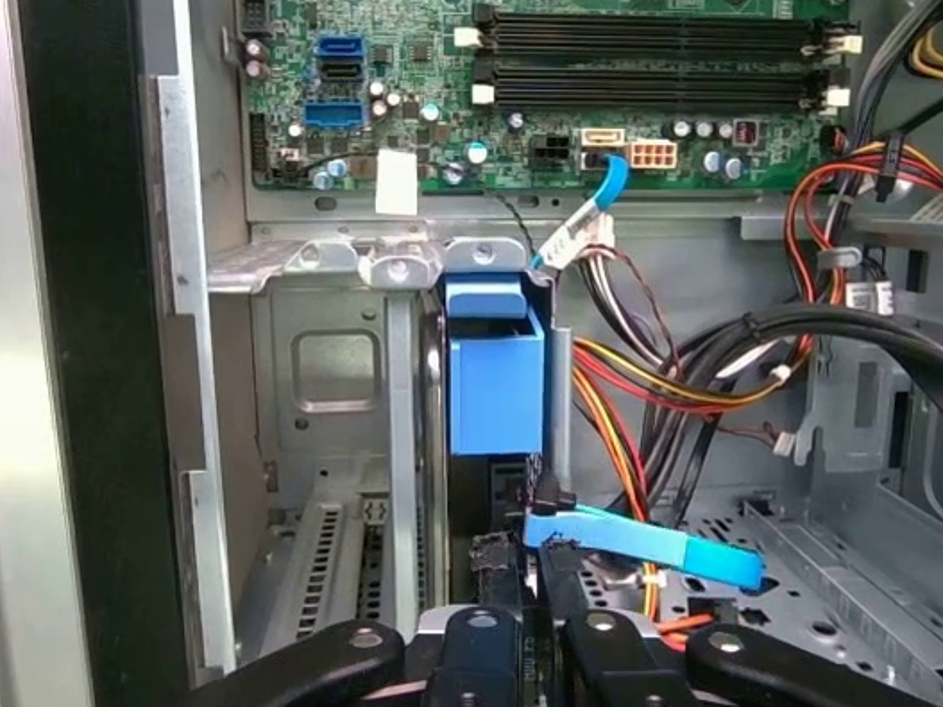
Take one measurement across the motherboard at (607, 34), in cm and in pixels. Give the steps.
Real size ≈ 24.5 cm
Edge pixels: (240, 34), (852, 34)
Apparent size = 852 − 240 = 612 px
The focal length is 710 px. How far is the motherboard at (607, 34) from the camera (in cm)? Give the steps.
Distance from the camera = focal length × real size ÷ apparent size = 710 × 24.5 ÷ 612 = 28.4 cm
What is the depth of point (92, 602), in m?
0.142
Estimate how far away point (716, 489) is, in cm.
34.7
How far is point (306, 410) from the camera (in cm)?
32.2
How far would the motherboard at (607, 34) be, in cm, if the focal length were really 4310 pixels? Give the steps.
Distance from the camera = focal length × real size ÷ apparent size = 4310 × 24.5 ÷ 612 = 172.5 cm
